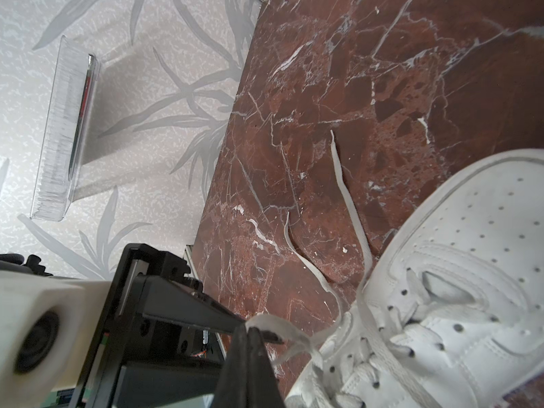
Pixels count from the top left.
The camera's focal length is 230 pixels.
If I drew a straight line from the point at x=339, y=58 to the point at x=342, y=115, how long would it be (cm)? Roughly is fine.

~8 cm.

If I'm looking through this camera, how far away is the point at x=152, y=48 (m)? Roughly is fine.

~0.55 m.

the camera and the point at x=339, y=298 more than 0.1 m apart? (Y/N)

Y.

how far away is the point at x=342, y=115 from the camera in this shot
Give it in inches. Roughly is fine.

~12 in.

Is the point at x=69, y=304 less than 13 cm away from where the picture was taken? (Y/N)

Y.

